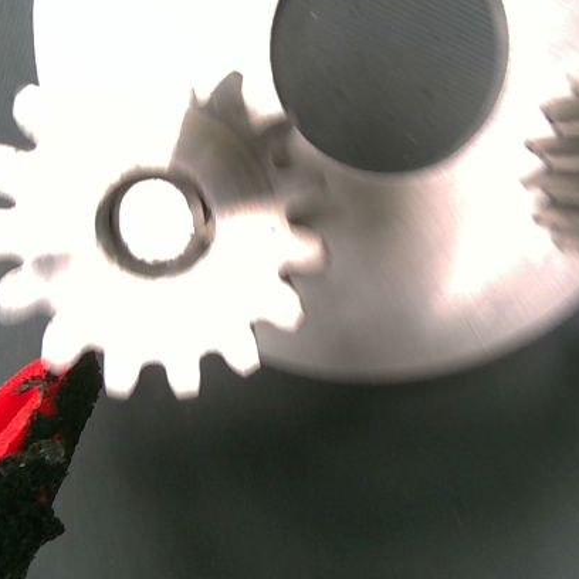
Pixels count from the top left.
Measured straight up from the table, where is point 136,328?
Roughly 1.8 inches
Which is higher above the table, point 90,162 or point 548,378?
Point 90,162
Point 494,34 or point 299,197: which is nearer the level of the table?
Point 494,34
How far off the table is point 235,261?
Roughly 1.8 inches
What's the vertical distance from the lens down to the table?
Roughly 4.8 inches
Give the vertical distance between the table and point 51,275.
Roughly 1.7 inches
